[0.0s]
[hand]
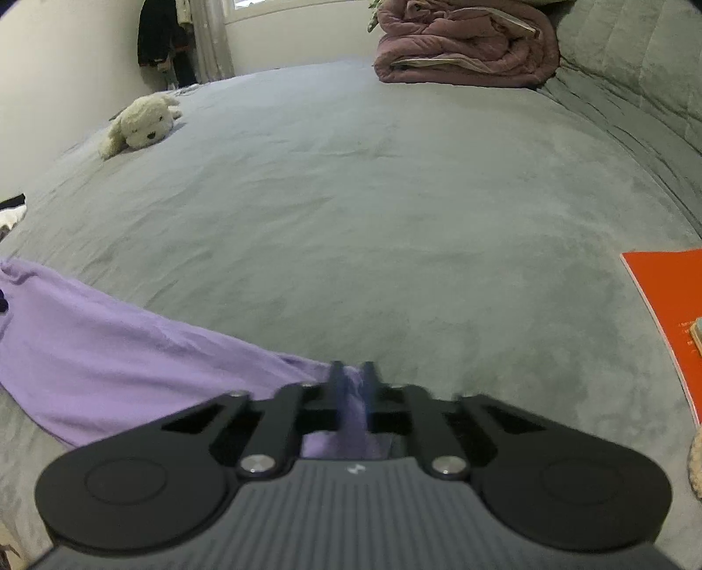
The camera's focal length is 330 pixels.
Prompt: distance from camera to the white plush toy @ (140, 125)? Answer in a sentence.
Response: The depth of the white plush toy @ (140, 125) is 53.6cm.

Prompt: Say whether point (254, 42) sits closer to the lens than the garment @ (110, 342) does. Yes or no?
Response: no

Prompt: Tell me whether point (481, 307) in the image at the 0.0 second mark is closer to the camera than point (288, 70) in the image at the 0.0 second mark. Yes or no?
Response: yes

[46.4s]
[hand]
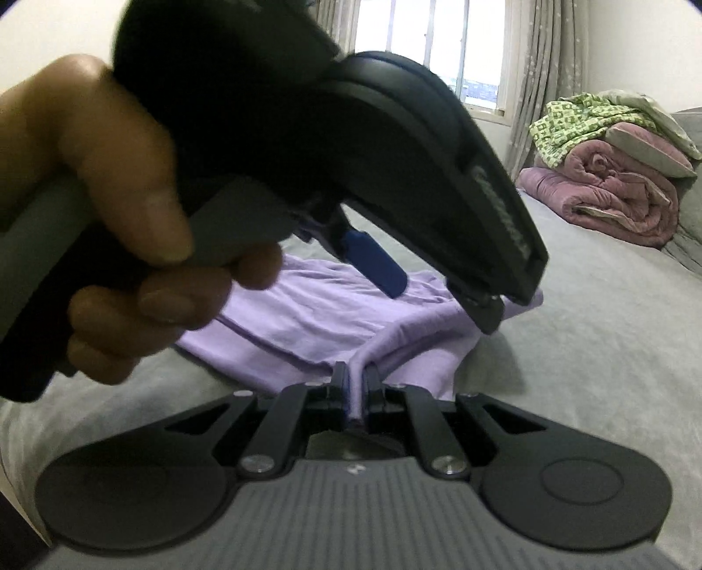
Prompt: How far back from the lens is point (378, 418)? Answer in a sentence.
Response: The camera sees point (378, 418) at a depth of 8.6cm.

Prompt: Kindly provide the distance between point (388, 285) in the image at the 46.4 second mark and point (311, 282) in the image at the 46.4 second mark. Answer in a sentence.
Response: The distance from point (388, 285) in the image at the 46.4 second mark to point (311, 282) in the image at the 46.4 second mark is 8.3cm.

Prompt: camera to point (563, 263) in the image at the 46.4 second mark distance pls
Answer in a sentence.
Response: The distance between the lens and point (563, 263) in the image at the 46.4 second mark is 42.6cm.

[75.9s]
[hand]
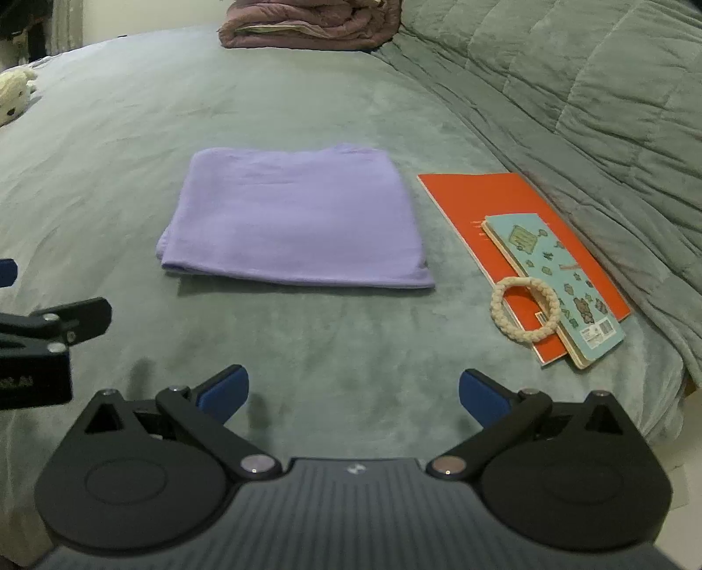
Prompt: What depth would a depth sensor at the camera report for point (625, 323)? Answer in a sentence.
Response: Point (625, 323) appears at a camera distance of 24.0cm.

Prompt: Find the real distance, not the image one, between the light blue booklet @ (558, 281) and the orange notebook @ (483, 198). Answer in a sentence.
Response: distance from the light blue booklet @ (558, 281) to the orange notebook @ (483, 198) is roughly 12.5cm

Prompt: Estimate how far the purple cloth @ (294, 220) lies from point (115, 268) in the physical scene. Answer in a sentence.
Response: A string stretched from point (115, 268) to the purple cloth @ (294, 220) would measure 13.8cm.

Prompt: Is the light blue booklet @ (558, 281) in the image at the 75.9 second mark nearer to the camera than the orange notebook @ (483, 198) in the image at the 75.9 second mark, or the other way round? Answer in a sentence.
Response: Between the orange notebook @ (483, 198) in the image at the 75.9 second mark and the light blue booklet @ (558, 281) in the image at the 75.9 second mark, the lens is nearest to the light blue booklet.

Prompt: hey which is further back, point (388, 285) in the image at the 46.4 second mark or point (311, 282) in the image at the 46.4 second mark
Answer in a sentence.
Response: When point (388, 285) in the image at the 46.4 second mark and point (311, 282) in the image at the 46.4 second mark are compared by camera distance, the farther is point (311, 282) in the image at the 46.4 second mark.

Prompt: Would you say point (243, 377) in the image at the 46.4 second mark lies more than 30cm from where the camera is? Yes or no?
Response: no

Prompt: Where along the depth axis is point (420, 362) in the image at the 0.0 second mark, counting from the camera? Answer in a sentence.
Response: The range from the camera to point (420, 362) in the image at the 0.0 second mark is 16.0cm.

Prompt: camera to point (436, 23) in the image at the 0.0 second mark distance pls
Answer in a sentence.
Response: The z-distance from the camera to point (436, 23) in the image at the 0.0 second mark is 60.1cm.

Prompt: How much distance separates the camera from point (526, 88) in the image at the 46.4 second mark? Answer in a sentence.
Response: Measured from the camera, point (526, 88) in the image at the 46.4 second mark is 180.1cm away.

